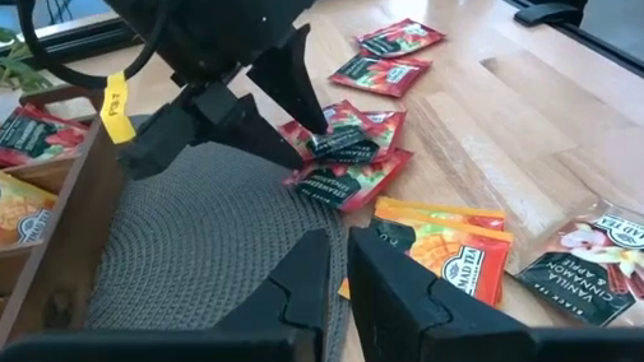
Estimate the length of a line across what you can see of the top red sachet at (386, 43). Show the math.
Physical span ≈ 8.1 cm
Opposite edges: (361, 53), (431, 28)
Span in pixels = √((431 - 361)² + (53 - 28)²) = 74 px
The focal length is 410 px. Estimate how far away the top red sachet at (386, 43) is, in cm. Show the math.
Distance from the camera = focal length · physical span / span in pixels = 410 · 8.1 / 74 = 44.9 cm
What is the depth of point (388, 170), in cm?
27.9
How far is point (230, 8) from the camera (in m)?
0.20
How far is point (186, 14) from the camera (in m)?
0.22
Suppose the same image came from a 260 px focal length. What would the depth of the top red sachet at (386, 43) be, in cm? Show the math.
Distance from the camera = focal length · physical span / span in pixels = 260 · 8.1 / 74 = 28.5 cm
